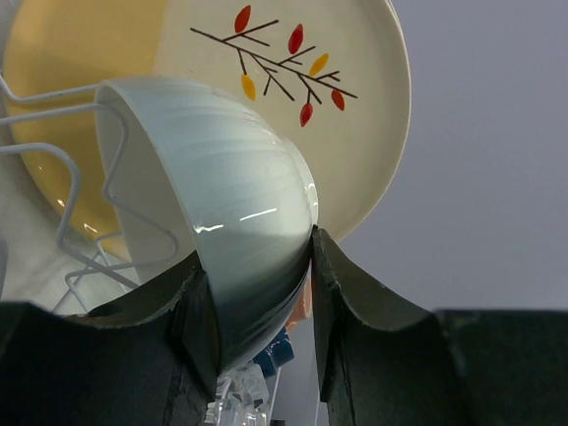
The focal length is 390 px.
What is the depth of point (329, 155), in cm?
22.1
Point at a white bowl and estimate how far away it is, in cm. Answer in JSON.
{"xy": [207, 169], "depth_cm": 10.8}
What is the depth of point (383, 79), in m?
0.20
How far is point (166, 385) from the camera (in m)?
0.07
